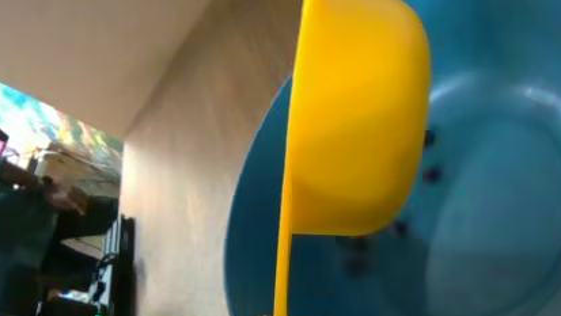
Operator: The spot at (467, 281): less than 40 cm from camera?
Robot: Yes.
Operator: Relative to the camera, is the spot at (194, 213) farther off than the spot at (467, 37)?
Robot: Yes.
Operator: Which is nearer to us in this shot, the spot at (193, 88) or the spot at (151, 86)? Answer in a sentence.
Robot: Of the spot at (193, 88) and the spot at (151, 86), the one in front from the camera's view is the spot at (193, 88).
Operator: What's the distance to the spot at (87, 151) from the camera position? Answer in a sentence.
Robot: Along the camera's viewing axis, the spot at (87, 151) is 283.8 cm out.
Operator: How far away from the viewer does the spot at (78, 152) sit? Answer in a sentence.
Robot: From the lens, the spot at (78, 152) is about 282.4 cm away.
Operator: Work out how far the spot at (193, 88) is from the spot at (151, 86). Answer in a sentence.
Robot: The 3D distance between the spot at (193, 88) and the spot at (151, 86) comes to 28.5 cm.
